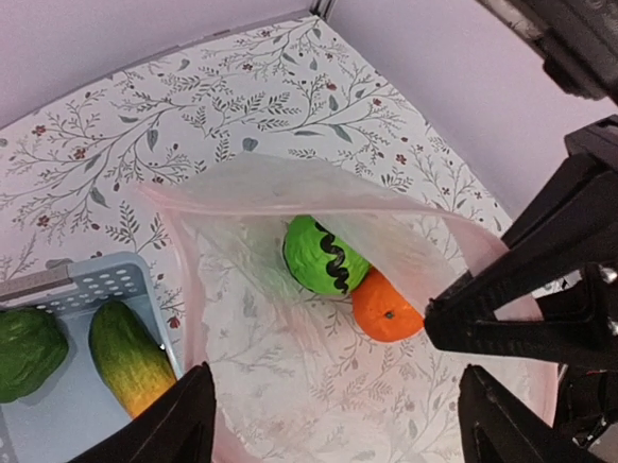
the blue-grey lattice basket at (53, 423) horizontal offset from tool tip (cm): 25.5 left
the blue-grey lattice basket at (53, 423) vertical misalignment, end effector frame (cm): 18.3 down
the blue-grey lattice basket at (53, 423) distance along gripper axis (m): 0.045
